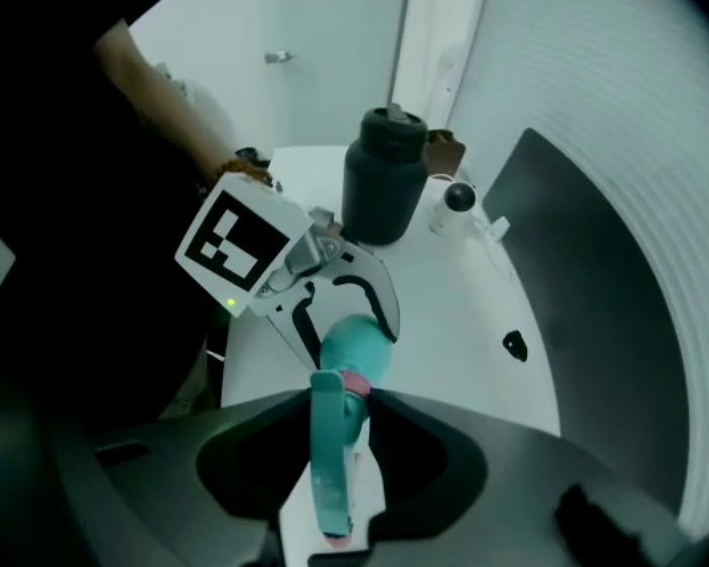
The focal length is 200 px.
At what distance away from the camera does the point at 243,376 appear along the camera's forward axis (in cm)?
24.7

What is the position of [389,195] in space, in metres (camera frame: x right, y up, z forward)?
(0.053, 0.130, 0.284)

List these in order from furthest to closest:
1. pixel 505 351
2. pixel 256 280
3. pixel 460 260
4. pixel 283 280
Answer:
pixel 460 260
pixel 505 351
pixel 283 280
pixel 256 280

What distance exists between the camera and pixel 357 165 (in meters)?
0.265

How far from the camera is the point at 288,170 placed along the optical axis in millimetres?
494

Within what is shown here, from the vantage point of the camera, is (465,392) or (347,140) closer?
(465,392)

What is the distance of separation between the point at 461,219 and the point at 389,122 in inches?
10.01

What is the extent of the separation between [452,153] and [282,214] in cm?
56.2

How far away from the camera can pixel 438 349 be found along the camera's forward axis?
0.981ft

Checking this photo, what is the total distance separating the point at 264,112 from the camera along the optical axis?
1214 millimetres

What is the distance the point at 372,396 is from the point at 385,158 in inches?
10.84

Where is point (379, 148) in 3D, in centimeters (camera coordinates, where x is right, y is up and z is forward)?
(3.4, 18.0, 23.9)

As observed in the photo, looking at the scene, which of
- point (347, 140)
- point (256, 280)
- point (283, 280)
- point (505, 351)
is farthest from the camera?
point (347, 140)

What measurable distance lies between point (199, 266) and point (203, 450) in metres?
0.111

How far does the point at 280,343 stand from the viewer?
27.7cm

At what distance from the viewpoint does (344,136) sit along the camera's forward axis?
144.5 cm

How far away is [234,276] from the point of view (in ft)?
0.397

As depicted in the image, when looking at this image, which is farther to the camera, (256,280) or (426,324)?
(426,324)

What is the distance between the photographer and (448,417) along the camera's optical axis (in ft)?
0.216

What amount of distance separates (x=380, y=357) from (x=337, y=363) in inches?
1.60

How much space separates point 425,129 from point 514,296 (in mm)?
363

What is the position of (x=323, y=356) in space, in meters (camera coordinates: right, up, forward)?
(-0.029, -0.068, 0.178)

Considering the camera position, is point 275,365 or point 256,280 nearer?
point 256,280
